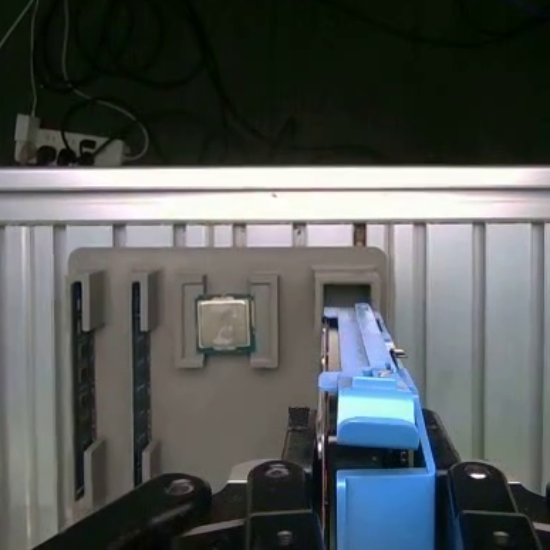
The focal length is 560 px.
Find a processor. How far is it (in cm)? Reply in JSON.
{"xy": [223, 324], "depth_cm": 35.4}
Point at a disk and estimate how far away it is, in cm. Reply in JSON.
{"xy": [378, 429], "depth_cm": 12.6}
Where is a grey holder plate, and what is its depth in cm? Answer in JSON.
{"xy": [162, 435], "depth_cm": 36.6}
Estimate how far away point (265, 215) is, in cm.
37.5
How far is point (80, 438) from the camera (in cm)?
34.7
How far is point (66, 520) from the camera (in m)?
0.37
